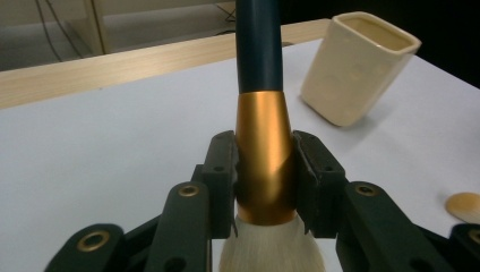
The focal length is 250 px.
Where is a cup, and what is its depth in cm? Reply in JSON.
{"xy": [367, 49], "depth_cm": 24.0}
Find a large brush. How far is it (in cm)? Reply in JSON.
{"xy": [272, 246], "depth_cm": 7.3}
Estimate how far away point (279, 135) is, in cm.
7.8
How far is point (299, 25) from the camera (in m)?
0.57
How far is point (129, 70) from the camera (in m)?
0.33
